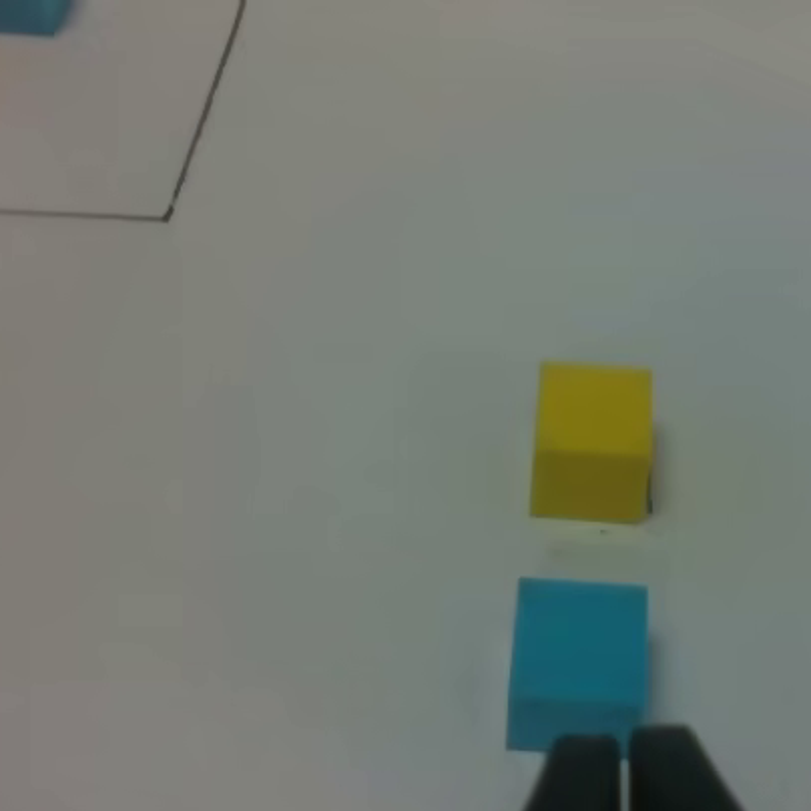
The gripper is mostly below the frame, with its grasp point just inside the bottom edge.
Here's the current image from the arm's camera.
| fingertips to the yellow cube @ (593, 462) along approach axis (cm) | 27.7 |
| gripper advance to level with the blue cube @ (579, 663) (cm) | 20.8 |
